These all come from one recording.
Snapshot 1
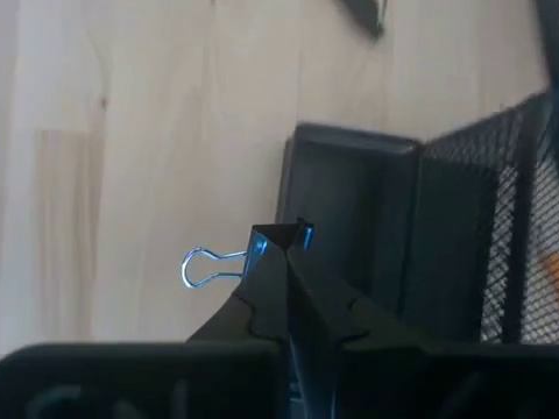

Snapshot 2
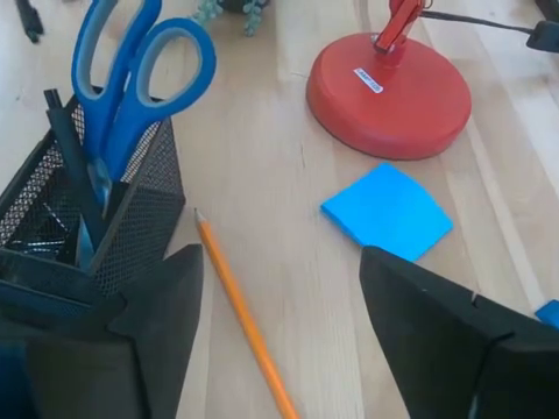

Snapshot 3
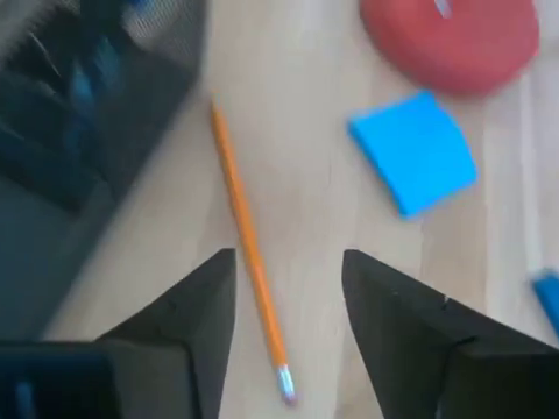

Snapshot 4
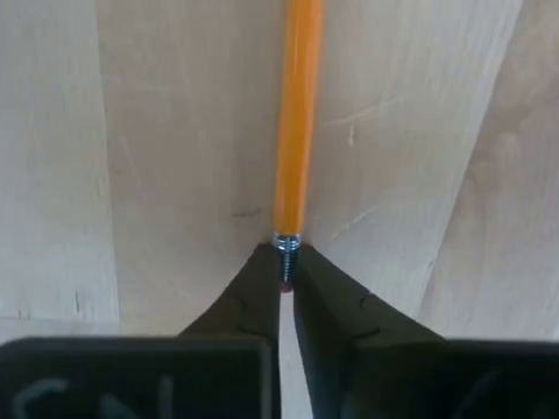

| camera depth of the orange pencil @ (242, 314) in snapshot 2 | 24.4 cm |
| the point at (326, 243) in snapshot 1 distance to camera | 19.4 cm |
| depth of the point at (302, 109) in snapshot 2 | 35.8 cm |
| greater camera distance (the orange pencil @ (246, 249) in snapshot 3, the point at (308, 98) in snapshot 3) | the point at (308, 98) in snapshot 3 |
